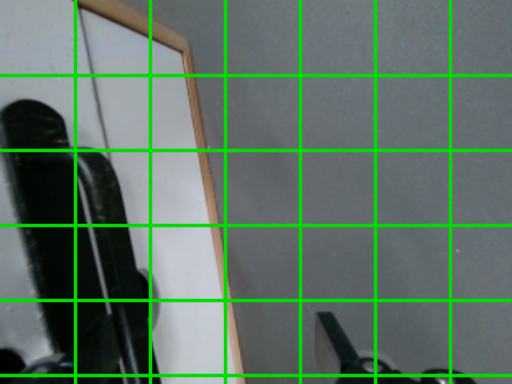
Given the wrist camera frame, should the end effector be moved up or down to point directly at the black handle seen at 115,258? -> Up.
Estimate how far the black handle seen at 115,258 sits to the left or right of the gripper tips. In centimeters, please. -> Left by 3.6 cm.
